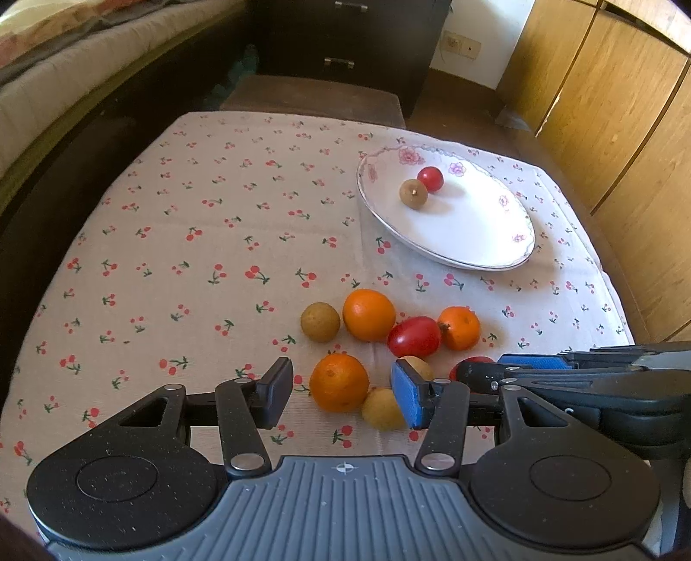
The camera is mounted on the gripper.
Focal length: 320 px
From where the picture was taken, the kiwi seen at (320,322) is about 20cm away.
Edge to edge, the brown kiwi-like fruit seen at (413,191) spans 3cm.
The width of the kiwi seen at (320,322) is 3cm.
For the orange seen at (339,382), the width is 3cm.
